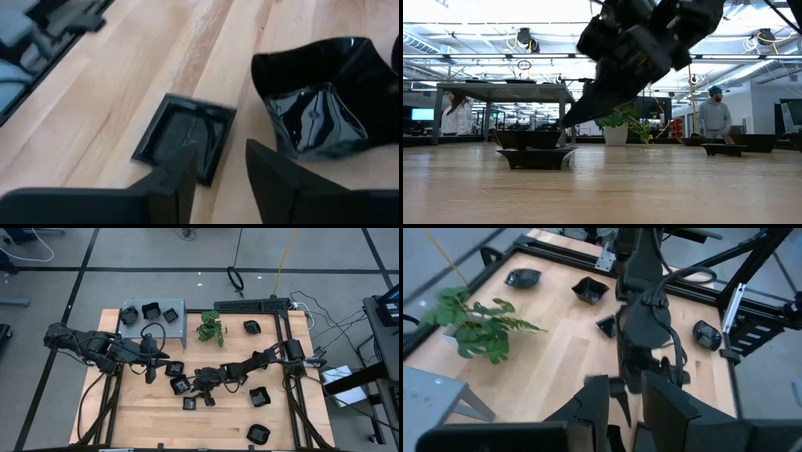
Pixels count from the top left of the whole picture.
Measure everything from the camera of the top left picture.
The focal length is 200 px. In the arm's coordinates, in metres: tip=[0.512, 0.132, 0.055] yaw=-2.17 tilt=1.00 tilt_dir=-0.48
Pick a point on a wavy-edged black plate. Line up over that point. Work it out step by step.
Wavy-edged black plate: at (324, 118)
Going straight down, the gripper lands at: (225, 174)
Gap right in the picture ~ 0.077 m
Gap up in the picture ~ 0.036 m
Picture right, in the arm's axes = (cos(yaw), sin(yaw)) = (cos(-2.17), sin(-2.17)) = (-0.564, -0.826)
Picture up, in the arm's axes = (-sin(yaw), cos(yaw)) = (0.826, -0.564)
Move = gap right * picture right + gap up * picture up = 0.077 * (-0.564, -0.826) + 0.036 * (0.826, -0.564) = (-0.014, -0.084) m
New position = tip + move = (0.512, 0.132) + (-0.014, -0.084) = (0.498, 0.048) m
Distance to move = sqrt((-0.014)**2 + (-0.084)**2) = 0.085 m
Lined up before the move (within 0.02 m)? 0.085 >= 0.02, so no
